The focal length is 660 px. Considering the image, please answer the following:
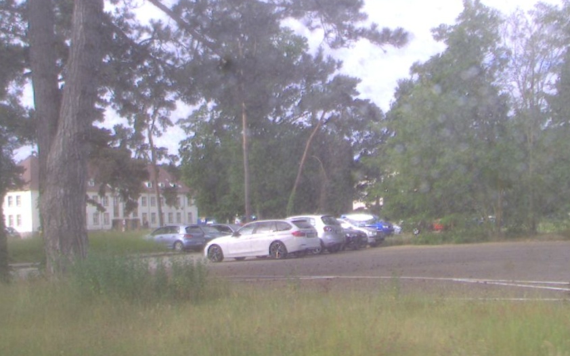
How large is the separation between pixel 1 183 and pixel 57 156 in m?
1.06

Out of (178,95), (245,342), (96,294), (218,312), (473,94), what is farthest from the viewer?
(473,94)

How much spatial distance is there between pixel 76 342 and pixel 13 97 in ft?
206

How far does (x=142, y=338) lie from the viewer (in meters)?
6.23

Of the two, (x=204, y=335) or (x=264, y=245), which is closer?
(x=204, y=335)

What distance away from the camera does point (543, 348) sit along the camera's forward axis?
5054 mm

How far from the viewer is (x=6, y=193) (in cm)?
1170

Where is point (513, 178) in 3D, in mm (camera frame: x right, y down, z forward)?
(9634, 27, 27811)

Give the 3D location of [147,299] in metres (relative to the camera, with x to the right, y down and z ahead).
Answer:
(-1.79, 1.53, 8.64)

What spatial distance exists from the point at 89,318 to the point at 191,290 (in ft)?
5.34

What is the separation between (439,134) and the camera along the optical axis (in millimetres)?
28569

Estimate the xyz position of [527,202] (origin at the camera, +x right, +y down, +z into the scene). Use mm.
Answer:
(10640, 1053, 28878)

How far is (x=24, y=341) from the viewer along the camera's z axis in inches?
256

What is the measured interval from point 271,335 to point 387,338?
1.16 metres

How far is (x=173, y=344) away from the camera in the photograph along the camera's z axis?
5814 mm

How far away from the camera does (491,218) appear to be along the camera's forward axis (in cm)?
2750

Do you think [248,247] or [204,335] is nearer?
[204,335]

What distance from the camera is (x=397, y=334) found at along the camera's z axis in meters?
6.12

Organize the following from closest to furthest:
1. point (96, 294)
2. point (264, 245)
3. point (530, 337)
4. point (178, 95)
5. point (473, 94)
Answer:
point (530, 337) → point (96, 294) → point (178, 95) → point (264, 245) → point (473, 94)

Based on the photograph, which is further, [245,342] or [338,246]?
[338,246]

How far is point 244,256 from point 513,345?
20.0m

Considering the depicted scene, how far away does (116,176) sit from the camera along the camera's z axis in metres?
42.2

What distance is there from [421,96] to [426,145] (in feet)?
7.82
